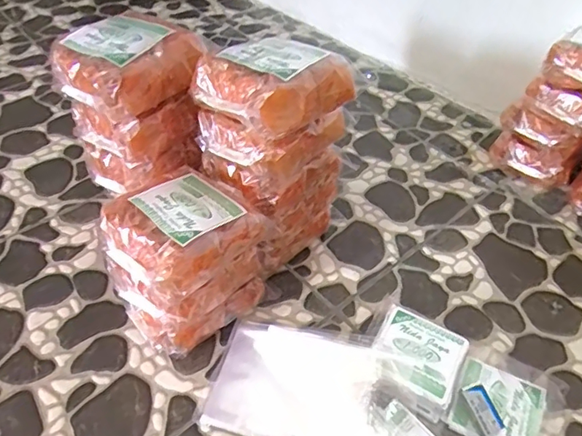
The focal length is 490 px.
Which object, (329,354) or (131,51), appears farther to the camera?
(329,354)

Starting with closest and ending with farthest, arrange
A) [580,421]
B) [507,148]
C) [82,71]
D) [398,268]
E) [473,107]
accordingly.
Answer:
[82,71], [580,421], [398,268], [507,148], [473,107]

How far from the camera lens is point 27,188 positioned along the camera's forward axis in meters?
0.764

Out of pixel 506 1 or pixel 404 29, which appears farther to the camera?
pixel 404 29

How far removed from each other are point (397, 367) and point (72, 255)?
46.2 cm

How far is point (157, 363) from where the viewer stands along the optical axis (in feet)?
1.940

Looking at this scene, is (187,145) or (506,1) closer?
(187,145)

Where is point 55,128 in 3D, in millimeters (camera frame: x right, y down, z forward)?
(-408, -155, 852)

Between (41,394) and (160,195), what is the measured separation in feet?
0.869

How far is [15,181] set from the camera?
770mm

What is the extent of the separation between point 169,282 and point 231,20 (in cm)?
85.3

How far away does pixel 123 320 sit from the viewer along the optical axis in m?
0.622

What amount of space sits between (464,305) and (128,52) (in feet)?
1.709

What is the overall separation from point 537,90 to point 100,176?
0.638 m

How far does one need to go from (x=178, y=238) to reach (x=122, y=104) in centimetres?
15.2

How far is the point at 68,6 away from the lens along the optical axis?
1129 mm

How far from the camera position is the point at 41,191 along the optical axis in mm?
769

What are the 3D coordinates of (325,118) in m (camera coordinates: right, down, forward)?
(0.040, -0.114, 0.565)

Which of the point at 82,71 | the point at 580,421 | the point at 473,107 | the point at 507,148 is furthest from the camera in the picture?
the point at 473,107

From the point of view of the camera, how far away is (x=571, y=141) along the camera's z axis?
73.6 centimetres

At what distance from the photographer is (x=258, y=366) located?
23.09 inches

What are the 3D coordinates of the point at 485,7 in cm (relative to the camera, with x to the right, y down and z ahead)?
(35.9, -38.8, 90.8)

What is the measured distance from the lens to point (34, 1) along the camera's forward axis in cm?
110.9
